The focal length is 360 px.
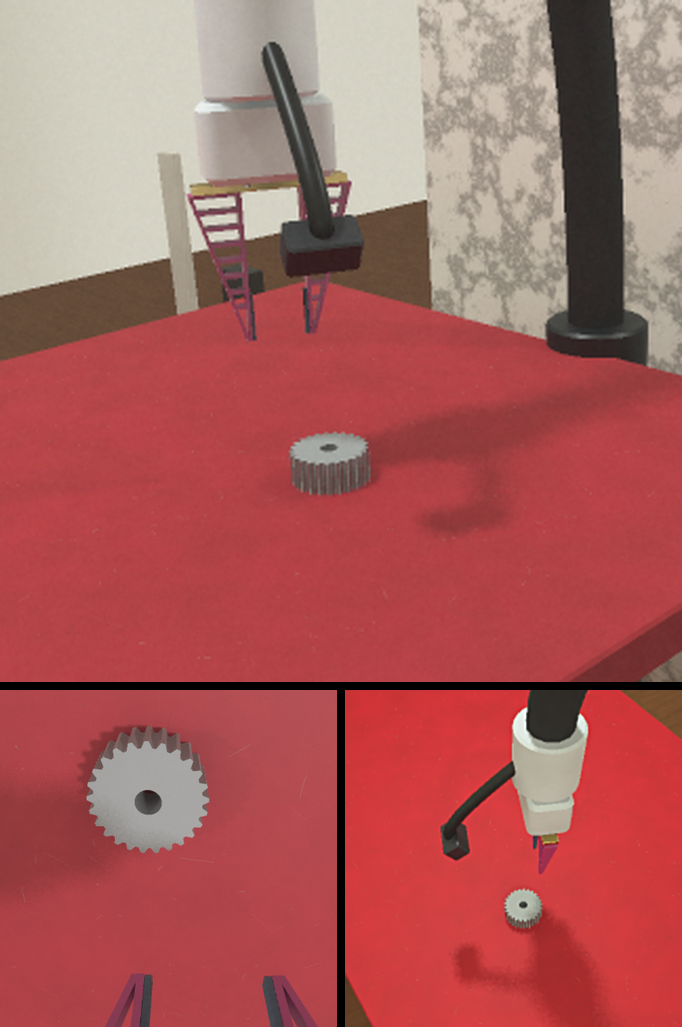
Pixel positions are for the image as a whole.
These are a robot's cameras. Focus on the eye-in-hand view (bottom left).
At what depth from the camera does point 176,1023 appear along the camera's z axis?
11.89 inches

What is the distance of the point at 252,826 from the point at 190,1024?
19.3 cm

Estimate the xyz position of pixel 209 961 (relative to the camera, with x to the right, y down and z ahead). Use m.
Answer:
(0.029, 0.073, 0.256)

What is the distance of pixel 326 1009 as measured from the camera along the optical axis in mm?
289

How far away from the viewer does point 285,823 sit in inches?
7.55

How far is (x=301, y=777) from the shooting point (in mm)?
177

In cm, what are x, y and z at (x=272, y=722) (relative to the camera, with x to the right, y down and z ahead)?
(4.7, -6.1, 16.2)

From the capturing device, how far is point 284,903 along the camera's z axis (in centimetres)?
22.4

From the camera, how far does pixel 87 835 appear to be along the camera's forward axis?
0.197m

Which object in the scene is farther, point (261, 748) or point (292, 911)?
point (292, 911)

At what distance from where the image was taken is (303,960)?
0.837ft

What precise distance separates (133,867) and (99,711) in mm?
85

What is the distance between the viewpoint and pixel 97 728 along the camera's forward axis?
165 millimetres

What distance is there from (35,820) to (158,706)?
0.284 ft

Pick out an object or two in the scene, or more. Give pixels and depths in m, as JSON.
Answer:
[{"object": "gear", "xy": [153, 773], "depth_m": 0.153}]

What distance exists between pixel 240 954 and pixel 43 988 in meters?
0.150
